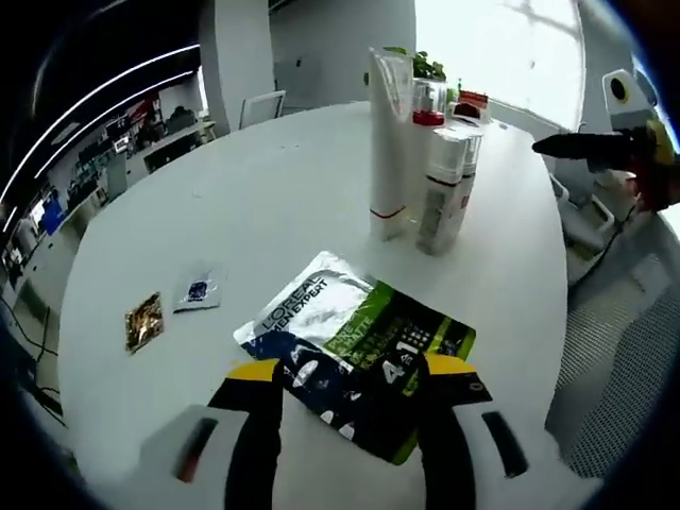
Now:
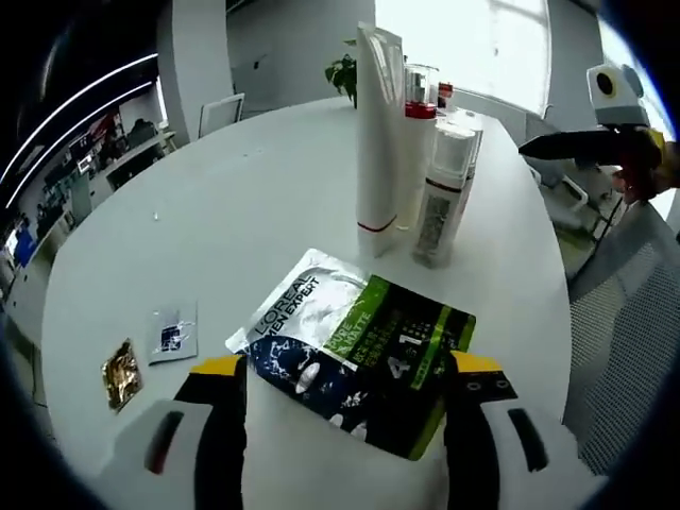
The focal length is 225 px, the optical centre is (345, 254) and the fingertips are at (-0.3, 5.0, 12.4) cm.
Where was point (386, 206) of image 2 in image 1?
[394, 198]
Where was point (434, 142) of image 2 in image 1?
[433, 144]
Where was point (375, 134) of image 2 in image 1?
[382, 136]
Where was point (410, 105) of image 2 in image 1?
[419, 114]
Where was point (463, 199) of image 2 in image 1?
[463, 194]
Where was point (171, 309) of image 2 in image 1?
[201, 269]
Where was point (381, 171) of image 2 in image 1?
[388, 166]
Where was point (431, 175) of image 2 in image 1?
[431, 172]
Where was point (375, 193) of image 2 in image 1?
[383, 185]
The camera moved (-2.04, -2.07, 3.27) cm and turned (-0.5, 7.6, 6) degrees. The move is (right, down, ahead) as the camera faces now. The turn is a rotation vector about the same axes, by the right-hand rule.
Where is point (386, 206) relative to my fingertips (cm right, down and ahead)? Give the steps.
In image 1: (394, 198)
Lens distortion: small
Without the rotation = (394, 198) rotated by (0.5, -7.6, -6) degrees = (357, 194)
Parallax in x = 357 − 386 = -29 px
Pixels from centre = 357 − 345 = 12 px
Depth = (focal length × move right − pixels from centre × move ahead) ÷ parallax = (225 × (-2.04) − 12 × 3.27) ÷ (-29) = (-459 − 39.24) ÷ (-29) = -498.24 ÷ (-29) = 17.2 cm
Right of the camera = (x − centre x) × depth ÷ focal length = (386 − 345) × 17.2 ÷ 225 = 3.1 cm
Down from the camera = (y − centre y) × depth ÷ focal length = (206 − 254) × 17.2 ÷ 225 = -3.7 cm
Offset = (right, down, depth) − fingertips = (3.1, -3.7, 17.2) − (-0.3, 5.0, 12.4) = (3.4, -8.7, 4.8) cm
Would the fingertips close on that exact spot? no
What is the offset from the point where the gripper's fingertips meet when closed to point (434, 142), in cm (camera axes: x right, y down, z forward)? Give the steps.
In image 1: (433, 144)
Lens distortion: noticeable, but triangulation still works here
Without the rotation = (433, 144) rotated by (0.5, -7.6, -6) degrees = (389, 139)
Parallax in x = 389 − 434 = -45 px
Pixels from centre = 389 − 345 = 44 px
Depth = (focal length × move right − pixels from centre × move ahead) ÷ parallax = (225 × (-2.04) − 44 × 3.27) ÷ (-45) = (-459 − 143.88) ÷ (-45) = -602.88 ÷ (-45) = 13.4 cm
Right of the camera ≈ 6.2 cm
Down from the camera ≈ -7.7 cm
Offset = (right, down, depth) − fingertips = (6.2, -7.7, 13.4) − (-0.3, 5.0, 12.4) = (6.5, -12.7, 1.0) cm
Would the fingertips close on that exact spot? no
